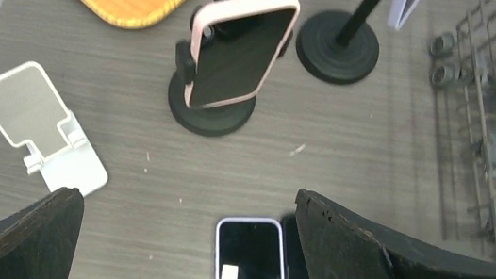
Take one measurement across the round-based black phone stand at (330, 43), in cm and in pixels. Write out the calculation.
Physical size ≈ 11.0 cm
Endpoints: (302, 26), (373, 69)
Apparent size = sqrt((373 - 302)^2 + (69 - 26)^2) = 83 px
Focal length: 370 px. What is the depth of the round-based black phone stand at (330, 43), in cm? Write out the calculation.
Depth = focal length * physical size / apparent size = 370 * 11.0 / 83 = 49.0 cm
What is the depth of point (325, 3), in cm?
53.3
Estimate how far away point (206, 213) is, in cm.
43.4
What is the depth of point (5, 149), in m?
0.445
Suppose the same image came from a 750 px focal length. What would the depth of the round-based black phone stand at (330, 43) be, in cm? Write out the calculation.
Depth = focal length * physical size / apparent size = 750 * 11.0 / 83 = 99.4 cm
